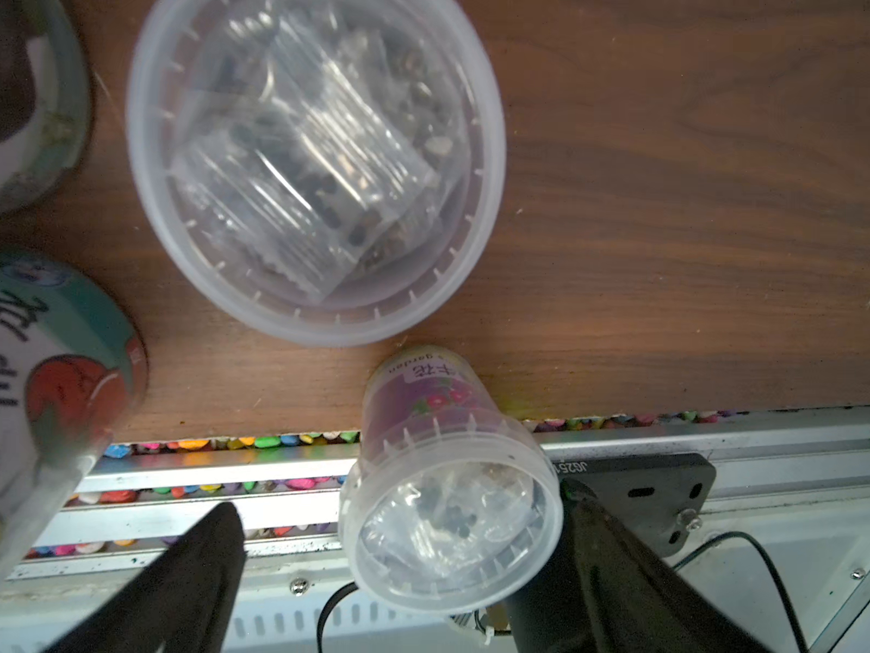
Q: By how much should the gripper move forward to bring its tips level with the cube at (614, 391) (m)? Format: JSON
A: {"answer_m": null}
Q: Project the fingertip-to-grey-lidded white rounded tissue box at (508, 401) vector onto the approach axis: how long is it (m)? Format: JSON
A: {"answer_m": null}
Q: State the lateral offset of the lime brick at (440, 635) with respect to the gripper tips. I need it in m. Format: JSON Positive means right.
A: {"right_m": null}
